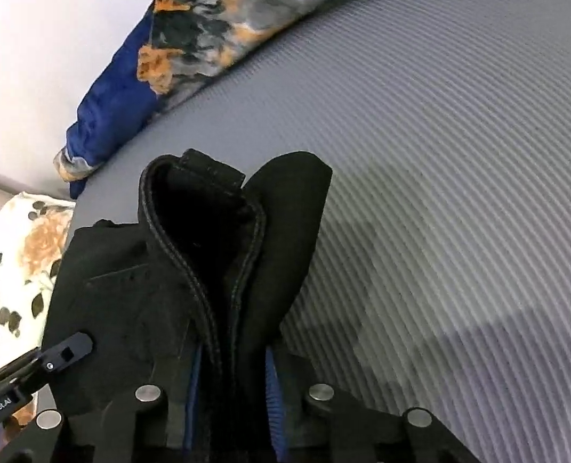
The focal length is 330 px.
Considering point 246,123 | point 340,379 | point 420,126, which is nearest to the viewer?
point 340,379

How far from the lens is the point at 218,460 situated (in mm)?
86

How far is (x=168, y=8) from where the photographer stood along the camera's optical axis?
28.1 cm

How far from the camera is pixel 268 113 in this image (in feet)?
0.910

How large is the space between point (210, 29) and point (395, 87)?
21.0cm

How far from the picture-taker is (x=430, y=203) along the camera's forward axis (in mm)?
164

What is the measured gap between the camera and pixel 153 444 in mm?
60

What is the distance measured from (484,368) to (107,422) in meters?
0.146

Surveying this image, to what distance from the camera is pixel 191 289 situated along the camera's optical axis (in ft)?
0.335

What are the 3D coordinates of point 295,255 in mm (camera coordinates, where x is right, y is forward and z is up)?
(3, 113, -8)

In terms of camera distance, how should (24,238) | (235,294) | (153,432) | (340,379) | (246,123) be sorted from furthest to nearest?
1. (24,238)
2. (246,123)
3. (340,379)
4. (235,294)
5. (153,432)

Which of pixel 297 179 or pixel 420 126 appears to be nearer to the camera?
pixel 297 179

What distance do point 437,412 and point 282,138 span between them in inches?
8.50

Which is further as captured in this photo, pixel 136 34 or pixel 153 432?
pixel 136 34

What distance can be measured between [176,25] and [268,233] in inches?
12.05

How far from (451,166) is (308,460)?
0.156 m

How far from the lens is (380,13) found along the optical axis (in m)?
0.229

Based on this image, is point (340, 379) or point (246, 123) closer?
point (340, 379)

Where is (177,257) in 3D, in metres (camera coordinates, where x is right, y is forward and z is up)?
(-0.035, 0.103, -0.008)

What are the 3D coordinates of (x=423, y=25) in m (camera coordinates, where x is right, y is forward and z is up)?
(0.111, 0.198, 0.154)

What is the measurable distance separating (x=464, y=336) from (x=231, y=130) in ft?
0.861

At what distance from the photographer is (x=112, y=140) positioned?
45.7 cm

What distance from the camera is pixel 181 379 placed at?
0.080 m
